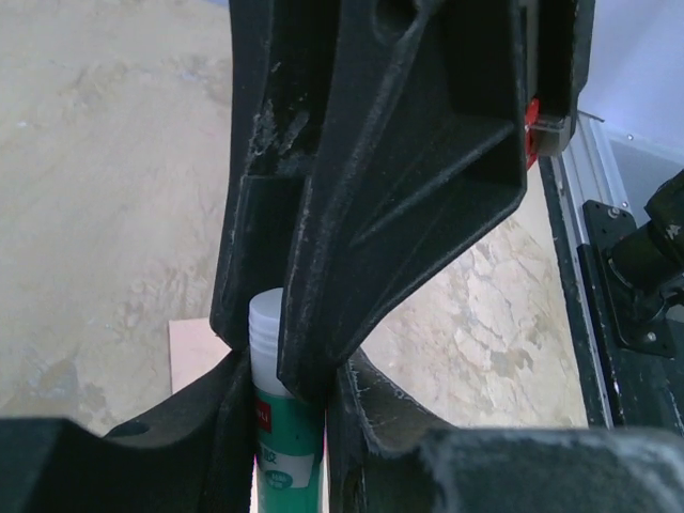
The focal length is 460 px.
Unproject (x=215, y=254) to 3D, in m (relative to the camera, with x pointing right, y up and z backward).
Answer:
(-0.109, 0.001, -0.392)

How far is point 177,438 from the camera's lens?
62 mm

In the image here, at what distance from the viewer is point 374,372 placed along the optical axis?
106 millimetres

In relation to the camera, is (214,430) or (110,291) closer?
(214,430)

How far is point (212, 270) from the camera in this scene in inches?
15.06

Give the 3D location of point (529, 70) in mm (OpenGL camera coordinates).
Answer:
(41, 41, -102)

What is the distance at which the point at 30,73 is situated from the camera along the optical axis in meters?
0.435

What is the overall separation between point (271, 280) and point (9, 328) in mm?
296

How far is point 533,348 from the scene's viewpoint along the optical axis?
449 mm

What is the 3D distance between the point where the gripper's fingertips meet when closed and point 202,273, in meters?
0.253

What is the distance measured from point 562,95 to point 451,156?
0.033 m

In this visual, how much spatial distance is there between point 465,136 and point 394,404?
6.1cm

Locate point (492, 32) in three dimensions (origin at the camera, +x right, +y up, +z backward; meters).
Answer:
(0.029, 0.044, -0.091)

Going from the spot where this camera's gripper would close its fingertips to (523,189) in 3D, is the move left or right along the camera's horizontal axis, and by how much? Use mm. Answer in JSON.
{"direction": "right", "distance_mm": 60}

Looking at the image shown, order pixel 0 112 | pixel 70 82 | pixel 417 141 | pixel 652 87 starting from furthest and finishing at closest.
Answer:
pixel 652 87 → pixel 70 82 → pixel 0 112 → pixel 417 141

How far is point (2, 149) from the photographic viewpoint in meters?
0.381

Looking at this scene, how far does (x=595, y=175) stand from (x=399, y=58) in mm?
656

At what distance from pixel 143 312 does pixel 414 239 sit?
29.2 centimetres

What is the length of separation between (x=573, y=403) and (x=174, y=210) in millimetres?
406

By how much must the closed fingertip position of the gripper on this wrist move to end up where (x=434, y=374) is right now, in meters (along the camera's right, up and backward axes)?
(0.093, -0.076, -0.251)

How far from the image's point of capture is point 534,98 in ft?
0.368

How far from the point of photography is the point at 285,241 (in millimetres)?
107

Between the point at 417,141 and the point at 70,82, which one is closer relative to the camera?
the point at 417,141

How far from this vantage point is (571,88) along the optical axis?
0.110 meters

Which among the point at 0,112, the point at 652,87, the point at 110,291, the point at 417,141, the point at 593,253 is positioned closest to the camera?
the point at 417,141

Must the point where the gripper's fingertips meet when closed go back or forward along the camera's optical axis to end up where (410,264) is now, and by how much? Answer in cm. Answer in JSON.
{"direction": "back", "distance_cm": 3.5}
